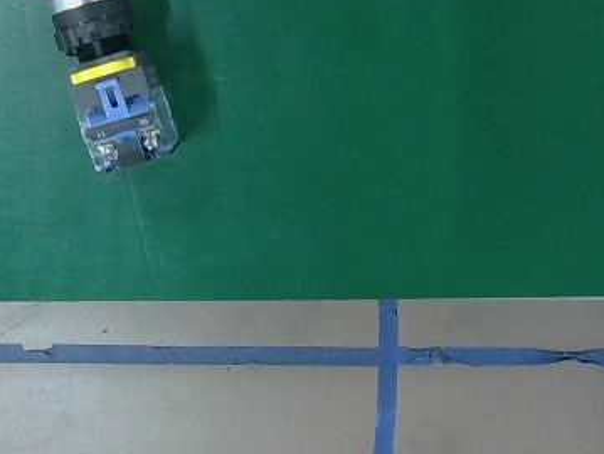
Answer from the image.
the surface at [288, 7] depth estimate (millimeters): 310
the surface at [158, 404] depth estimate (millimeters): 409
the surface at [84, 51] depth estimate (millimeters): 297
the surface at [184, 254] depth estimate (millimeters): 321
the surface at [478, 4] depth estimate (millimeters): 311
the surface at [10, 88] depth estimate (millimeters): 312
